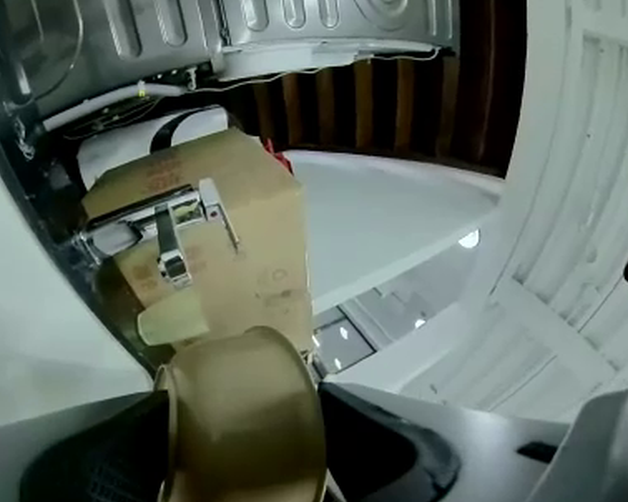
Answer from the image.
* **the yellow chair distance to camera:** not in frame
* **farther object (pixel (467, 211) | pixel (319, 439)):** pixel (467, 211)
* **point-to-point distance pixel (208, 120)–pixel (200, 107):** 29cm
* **the bowl depth (from camera):** 8cm
